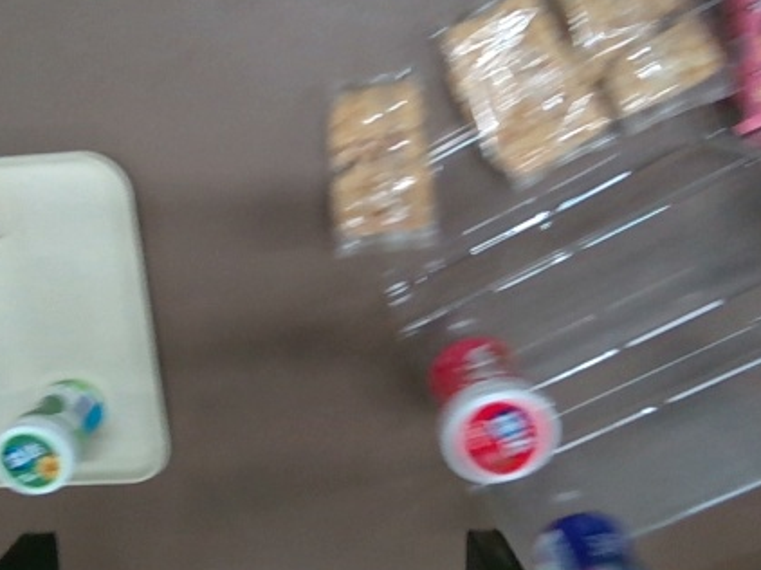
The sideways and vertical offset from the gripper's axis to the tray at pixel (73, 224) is 6.6in left and 2.4in up.
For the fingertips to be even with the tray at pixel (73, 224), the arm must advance 14.3in.
